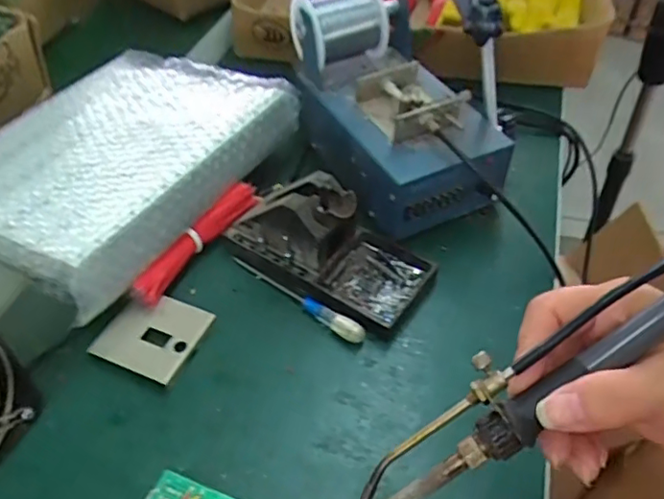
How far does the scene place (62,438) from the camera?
1.198 feet

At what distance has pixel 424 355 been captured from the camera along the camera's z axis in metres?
0.414

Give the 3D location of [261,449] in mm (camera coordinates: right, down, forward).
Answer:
(-44, 125, 363)

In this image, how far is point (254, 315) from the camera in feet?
1.440

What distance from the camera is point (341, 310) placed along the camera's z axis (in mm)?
425

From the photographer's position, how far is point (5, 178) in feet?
1.566

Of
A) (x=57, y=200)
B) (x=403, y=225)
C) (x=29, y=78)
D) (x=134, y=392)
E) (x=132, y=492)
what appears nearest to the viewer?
(x=132, y=492)

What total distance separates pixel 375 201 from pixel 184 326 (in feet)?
0.604

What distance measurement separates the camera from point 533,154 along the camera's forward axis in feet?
2.008

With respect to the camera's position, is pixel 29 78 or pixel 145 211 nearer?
pixel 145 211

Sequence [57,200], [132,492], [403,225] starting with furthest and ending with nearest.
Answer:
[403,225], [57,200], [132,492]

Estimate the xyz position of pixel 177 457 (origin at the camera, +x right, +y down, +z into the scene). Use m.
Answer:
(-0.095, 0.128, 0.358)

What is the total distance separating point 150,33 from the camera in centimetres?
79.5

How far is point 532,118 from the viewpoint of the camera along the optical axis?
0.645 metres

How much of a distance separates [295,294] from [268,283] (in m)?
0.026

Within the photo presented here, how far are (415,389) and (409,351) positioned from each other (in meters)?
0.030

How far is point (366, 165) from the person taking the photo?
1.581 ft

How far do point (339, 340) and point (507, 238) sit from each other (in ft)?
0.554

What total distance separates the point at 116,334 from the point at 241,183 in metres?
0.161

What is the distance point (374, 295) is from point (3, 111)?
0.449 metres

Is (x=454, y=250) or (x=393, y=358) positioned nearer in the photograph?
(x=393, y=358)

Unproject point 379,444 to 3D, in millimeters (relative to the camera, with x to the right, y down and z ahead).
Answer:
(30, 123, 367)

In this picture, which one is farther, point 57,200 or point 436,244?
point 436,244
